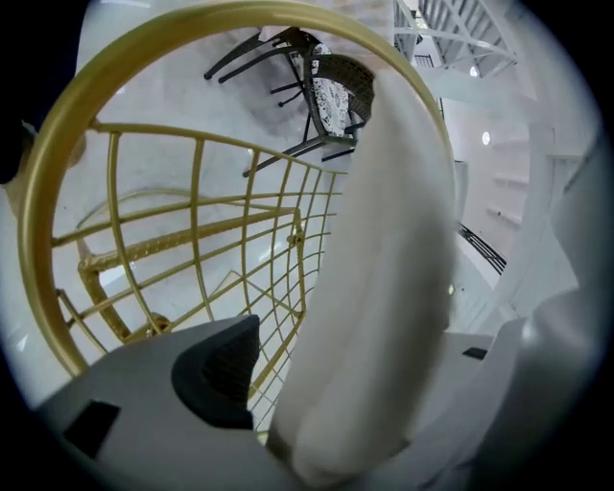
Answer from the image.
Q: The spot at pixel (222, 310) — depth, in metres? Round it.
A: The spot at pixel (222, 310) sits about 0.51m away.
